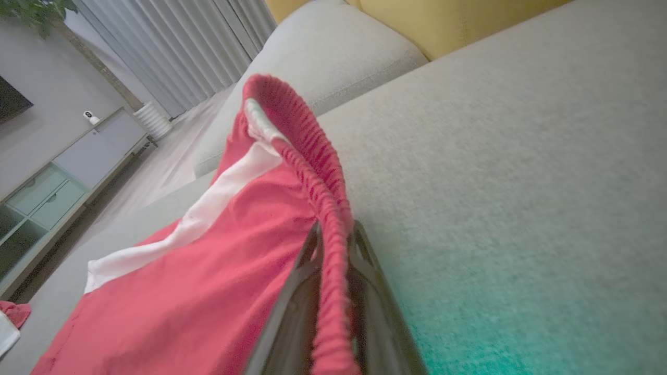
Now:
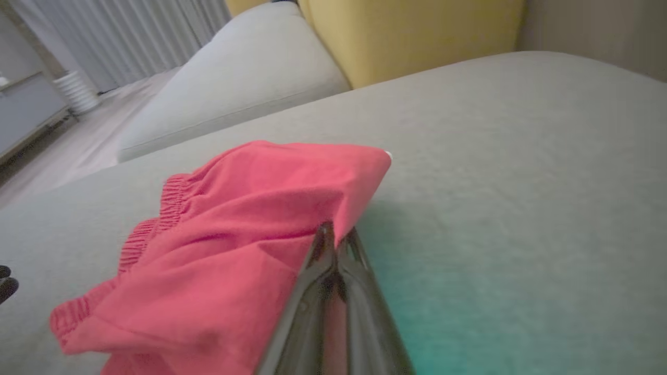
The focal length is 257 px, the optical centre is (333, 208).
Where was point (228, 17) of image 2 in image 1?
[273, 26]
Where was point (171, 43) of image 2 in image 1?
[225, 62]
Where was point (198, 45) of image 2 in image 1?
[249, 59]
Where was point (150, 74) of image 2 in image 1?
[210, 95]
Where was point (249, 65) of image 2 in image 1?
[309, 58]
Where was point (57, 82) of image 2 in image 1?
[136, 114]
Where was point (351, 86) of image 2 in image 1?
[429, 57]
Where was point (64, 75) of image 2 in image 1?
[141, 107]
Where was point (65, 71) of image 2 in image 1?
[142, 103]
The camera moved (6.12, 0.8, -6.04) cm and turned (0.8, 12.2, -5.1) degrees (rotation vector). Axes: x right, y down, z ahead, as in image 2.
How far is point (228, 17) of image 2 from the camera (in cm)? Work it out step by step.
Same point in image 1: (273, 26)
Lens distortion: small
With the camera's turn undone = (273, 26) rotated by (-0.8, -12.2, 5.1) degrees = (230, 12)
Shift in y = 12 - 17 = -5 px, too small to triangulate
Estimated depth ~ 295.0 cm
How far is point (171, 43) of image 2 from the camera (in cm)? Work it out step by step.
Same point in image 1: (225, 62)
Lens distortion: small
With the camera's turn undone = (225, 62) rotated by (-0.8, -12.2, 5.1) degrees = (170, 37)
Shift in y = 37 - 43 = -6 px, too small to triangulate
Estimated depth ~ 299.5 cm
